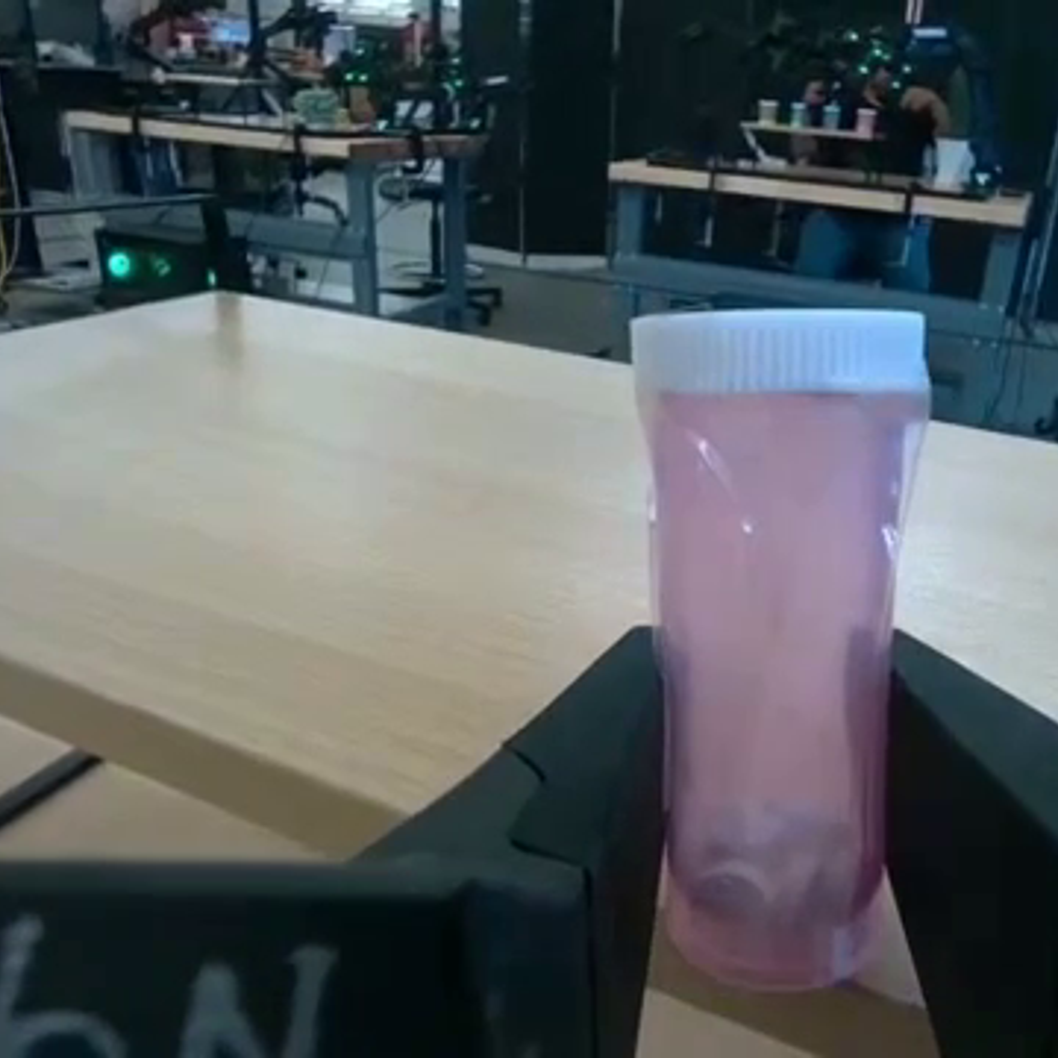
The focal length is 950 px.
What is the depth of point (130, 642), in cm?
13.7
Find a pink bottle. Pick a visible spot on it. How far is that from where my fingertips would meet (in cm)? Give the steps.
Where the fingertips would meet: at (762, 682), depth ~ 10.9 cm
Pink bottle: at (777, 636), depth ~ 8.2 cm
Ahead = object depth - fingertip depth = 8.2 - 10.9 = -2.7 cm
Right of the fingertips ~ -0.1 cm
Down from the fingertips ~ -0.9 cm
Straight-line distance = sqrt(ahead**2 + right**2 + down**2) = sqrt((-2.7)**2 + (-0.1)**2 + (-0.9)**2) = 2.8 cm
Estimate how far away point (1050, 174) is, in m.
2.97
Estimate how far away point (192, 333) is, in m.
0.29
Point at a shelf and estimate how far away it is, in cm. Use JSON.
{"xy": [260, 504], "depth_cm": 18.4}
